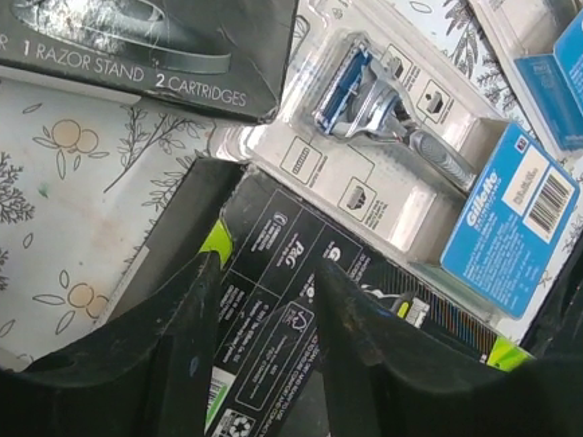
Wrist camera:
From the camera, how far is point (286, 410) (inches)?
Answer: Approx. 7.2in
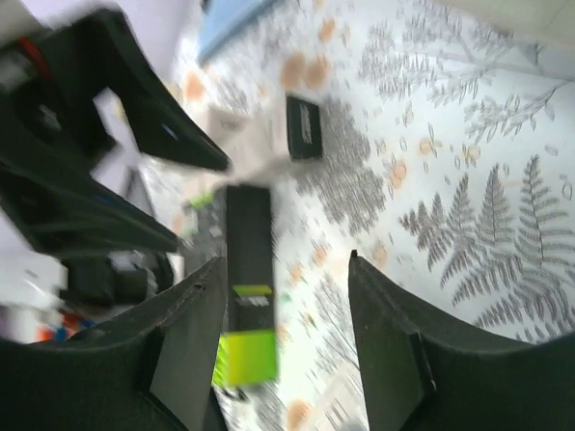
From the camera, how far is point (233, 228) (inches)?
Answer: Approx. 13.6in
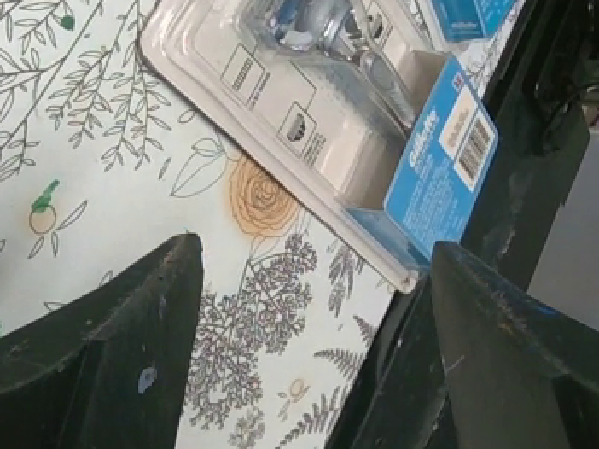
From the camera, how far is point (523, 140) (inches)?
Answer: Approx. 16.0in
